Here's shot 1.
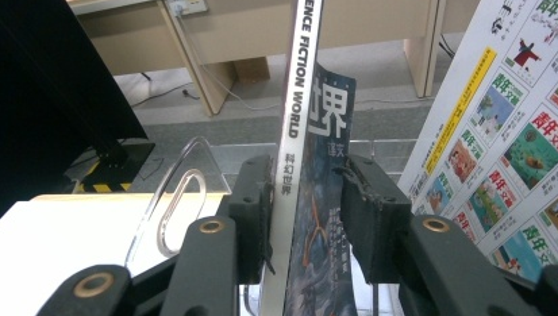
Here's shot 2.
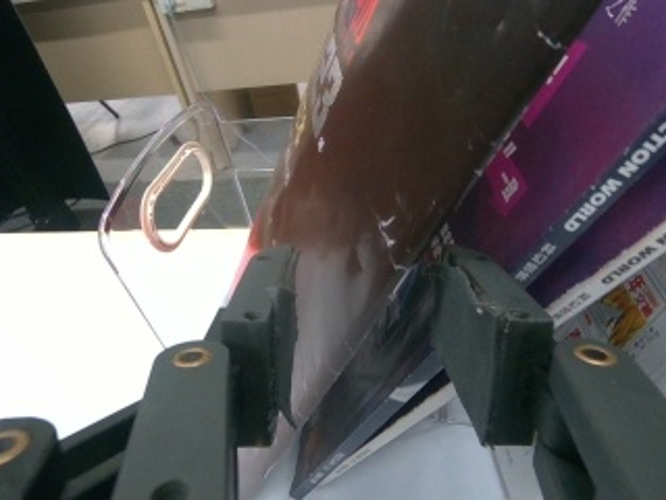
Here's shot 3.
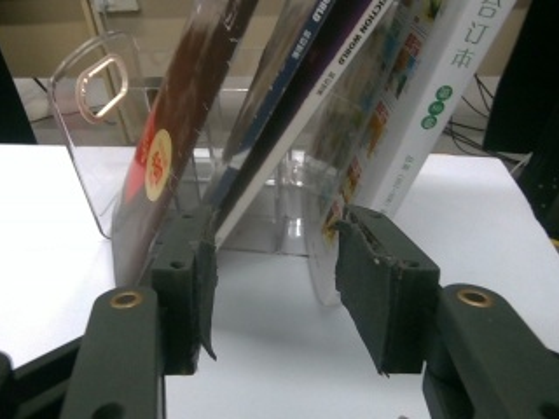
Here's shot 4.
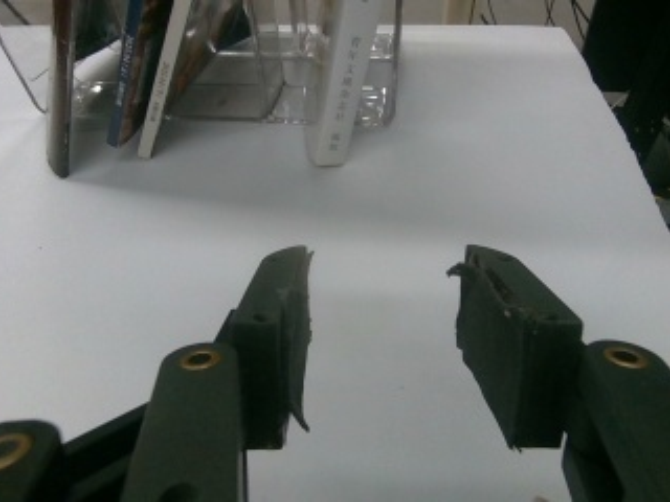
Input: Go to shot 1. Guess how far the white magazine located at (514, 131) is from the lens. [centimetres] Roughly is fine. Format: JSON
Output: {"value_cm": 14}
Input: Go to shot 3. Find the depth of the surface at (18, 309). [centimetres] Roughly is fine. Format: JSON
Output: {"value_cm": 27}
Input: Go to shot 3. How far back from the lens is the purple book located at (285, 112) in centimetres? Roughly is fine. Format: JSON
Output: {"value_cm": 19}
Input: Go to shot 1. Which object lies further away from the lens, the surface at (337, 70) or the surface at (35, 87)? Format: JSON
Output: {"value": "surface at (337, 70)"}
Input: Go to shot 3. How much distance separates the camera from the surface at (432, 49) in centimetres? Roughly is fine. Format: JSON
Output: {"value_cm": 17}
